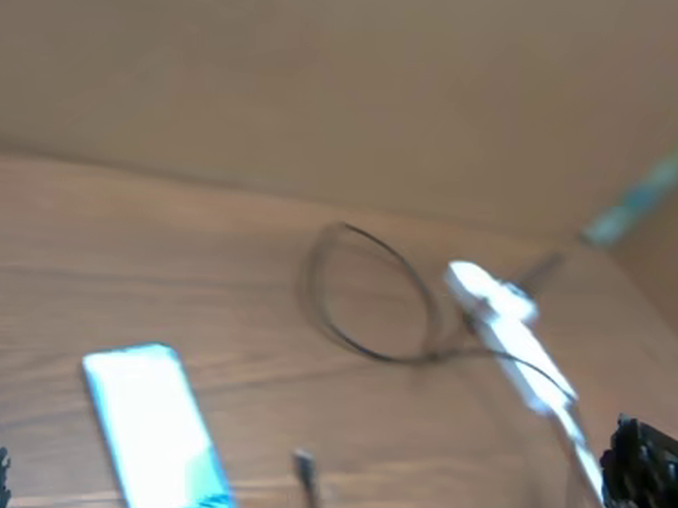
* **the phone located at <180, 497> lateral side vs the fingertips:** left
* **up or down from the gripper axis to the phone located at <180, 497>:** down
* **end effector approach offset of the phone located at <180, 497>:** 0.237m
